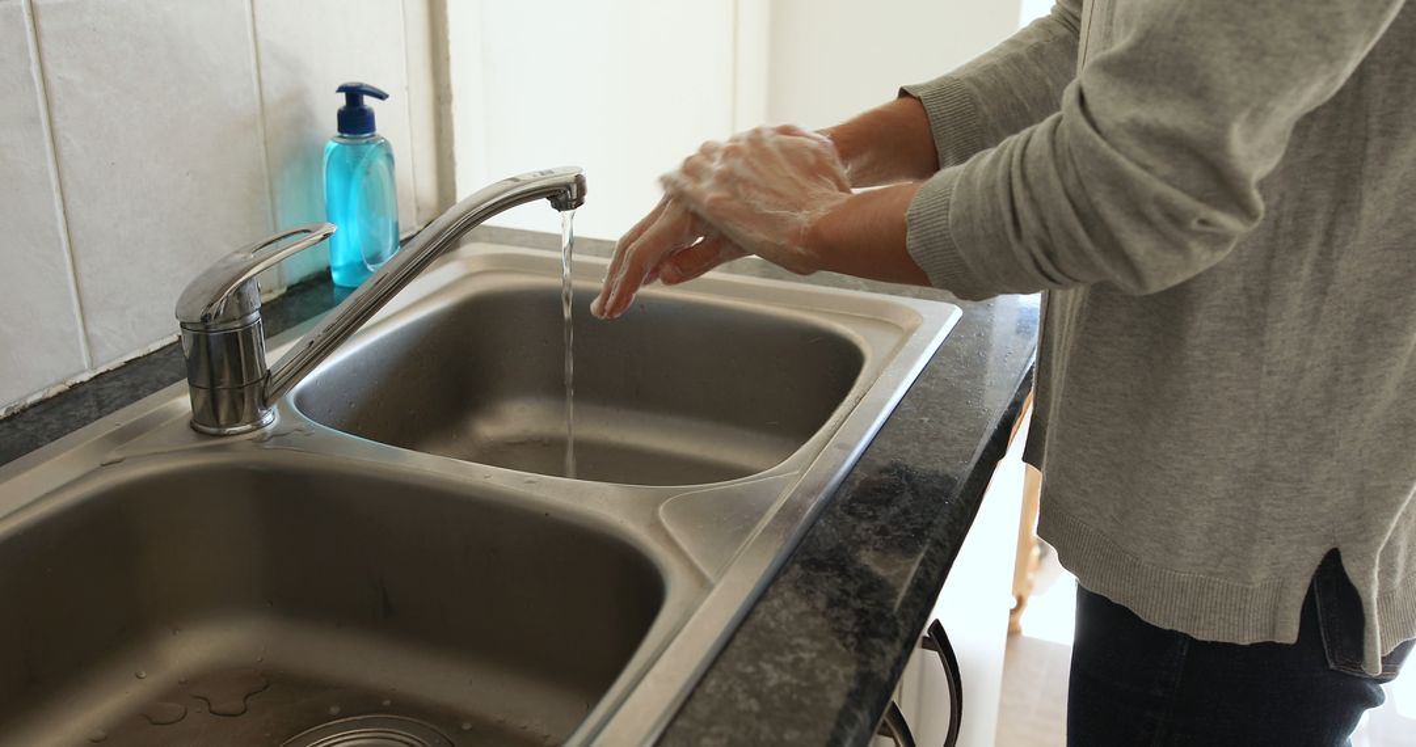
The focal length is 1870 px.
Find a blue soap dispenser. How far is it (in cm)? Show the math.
Location: (359, 191)
Endpoints: (357, 83), (359, 282)
Apparent size = sqrt((359 - 357)^2 + (282 - 83)^2) = 199 px
Physical size: about 17.7 cm
Depth = focal length * physical size / apparent size = 1870 * 17.7 / 199 = 166.3 cm
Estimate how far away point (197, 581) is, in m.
1.377
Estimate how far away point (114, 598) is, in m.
1.334
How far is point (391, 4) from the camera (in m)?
1.736
